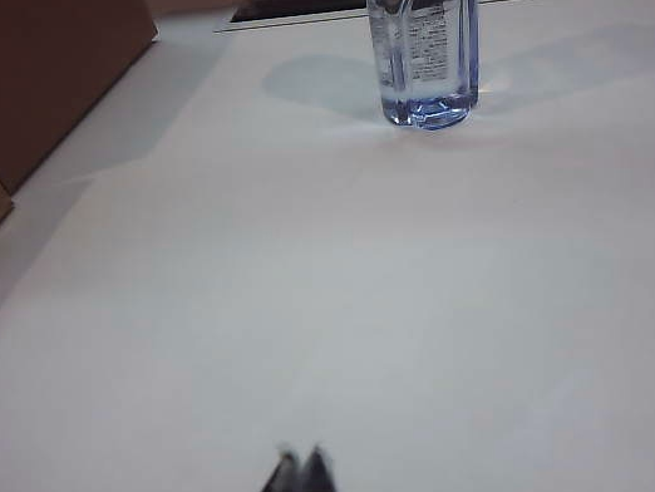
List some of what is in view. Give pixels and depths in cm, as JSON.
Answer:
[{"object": "brown cardboard box", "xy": [39, 39], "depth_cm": 40.3}]

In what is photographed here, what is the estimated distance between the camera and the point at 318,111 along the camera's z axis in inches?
15.46

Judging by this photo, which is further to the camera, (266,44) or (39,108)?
(266,44)

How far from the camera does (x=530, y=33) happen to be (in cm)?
41.8

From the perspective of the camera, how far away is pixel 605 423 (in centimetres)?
19.7

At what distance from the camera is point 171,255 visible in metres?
0.310

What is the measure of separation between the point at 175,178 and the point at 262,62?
155 mm

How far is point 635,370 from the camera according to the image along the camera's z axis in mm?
208

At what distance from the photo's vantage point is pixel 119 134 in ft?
1.376

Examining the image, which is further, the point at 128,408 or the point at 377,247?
the point at 377,247

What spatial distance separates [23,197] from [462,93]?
0.939 feet

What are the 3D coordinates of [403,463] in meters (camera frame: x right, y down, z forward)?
(0.027, 0.077, 0.201)

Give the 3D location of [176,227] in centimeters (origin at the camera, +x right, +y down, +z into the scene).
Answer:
(-8.5, -1.0, 32.7)

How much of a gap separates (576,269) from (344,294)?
0.343ft

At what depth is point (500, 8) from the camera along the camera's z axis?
0.459 meters

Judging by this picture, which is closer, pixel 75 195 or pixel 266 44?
pixel 75 195

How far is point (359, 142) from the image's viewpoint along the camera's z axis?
0.354m

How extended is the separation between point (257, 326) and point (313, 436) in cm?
6.2
